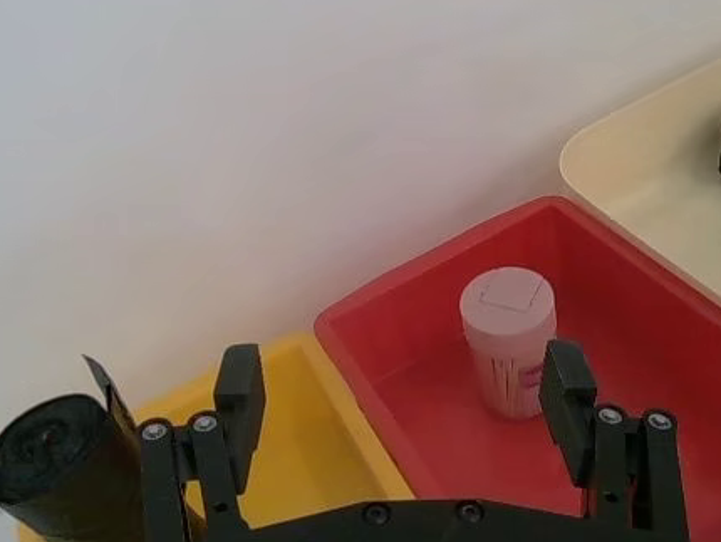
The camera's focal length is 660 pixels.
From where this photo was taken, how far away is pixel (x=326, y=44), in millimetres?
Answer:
374 mm
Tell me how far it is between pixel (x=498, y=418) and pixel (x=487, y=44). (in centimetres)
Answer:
23.3 cm
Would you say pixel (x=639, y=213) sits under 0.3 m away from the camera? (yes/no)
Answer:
No
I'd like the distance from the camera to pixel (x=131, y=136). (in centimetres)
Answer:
35.4 cm
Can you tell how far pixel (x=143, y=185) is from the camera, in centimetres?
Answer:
37.0 cm
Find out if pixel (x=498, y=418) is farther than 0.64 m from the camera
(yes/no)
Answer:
No
